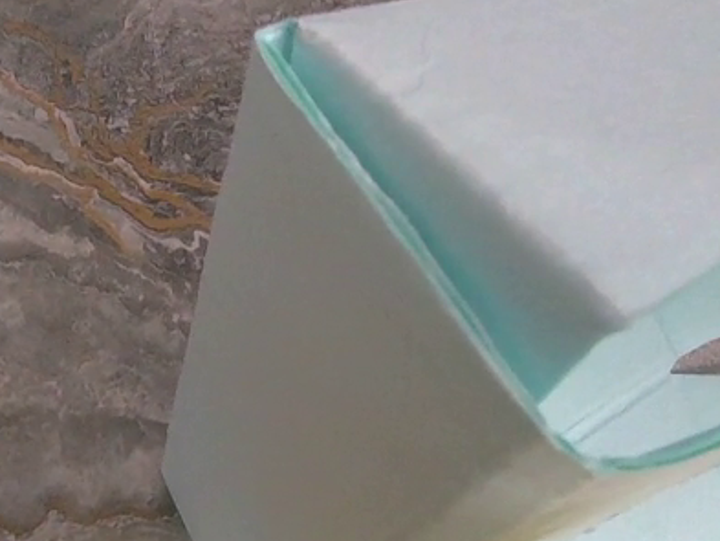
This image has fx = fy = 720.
**Question:** What depth does the camera see the spot at pixel (66, 235) at? Measure in millimeters.
**Answer:** 143 mm, roughly.

**Question:** How far away from the viewer does the spot at pixel (180, 417) sit? Measure in millimeters.
**Answer:** The spot at pixel (180, 417) sits about 113 mm away.

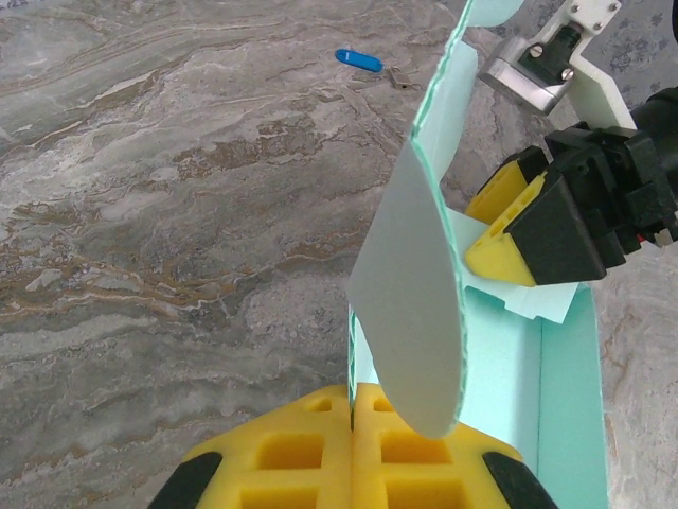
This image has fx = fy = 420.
**Question:** What depth does the camera see the spot at pixel (655, 348) at? Measure in millimeters.
**Answer:** 293 mm, roughly.

**Question:** How far away from the viewer does the spot at pixel (605, 159) sit? Measure in millimeters.
**Answer:** The spot at pixel (605, 159) sits about 196 mm away.

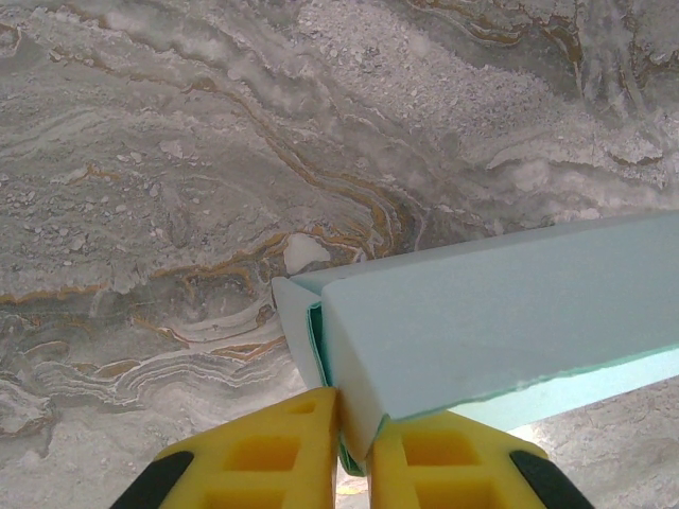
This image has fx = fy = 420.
**Question:** What depth does the camera see the spot at pixel (375, 157) at? Measure in millimeters.
**Answer:** 210 mm, roughly.

**Question:** How far away from the viewer does the spot at pixel (528, 224) sit? Measure in millimeters.
**Answer:** The spot at pixel (528, 224) sits about 226 mm away.

